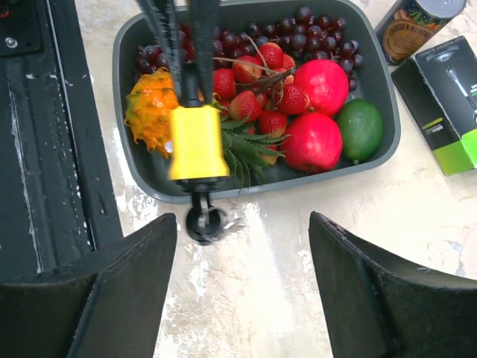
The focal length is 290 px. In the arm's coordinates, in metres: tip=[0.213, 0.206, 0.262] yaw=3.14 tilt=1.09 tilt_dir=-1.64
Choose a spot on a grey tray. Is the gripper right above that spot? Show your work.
Grey tray: pixel (147, 167)
Where the gripper would land: (221, 236)
Error right in the image ≈ -0.095 m
Error up in the image ≈ 0.085 m
Image right, in the arm's axes = (cos(yaw), sin(yaw)) = (cos(3.14), sin(3.14)) = (-1.000, 0.002)
Image up, in the arm's axes = (-sin(yaw), cos(yaw)) = (-0.002, -1.000)
Move = error right * image right + error up * image up = -0.095 * (-1.000, 0.002) + 0.085 * (-0.002, -1.000) = (0.095, -0.085) m
New position = tip + move = (0.213, 0.206) + (0.095, -0.085) = (0.308, 0.121) m
Distance to move = sqrt(0.095^2 + (-0.085)^2) = 0.127 m
Lined up (within 0.02 m)? 0.127 >= 0.02, so no
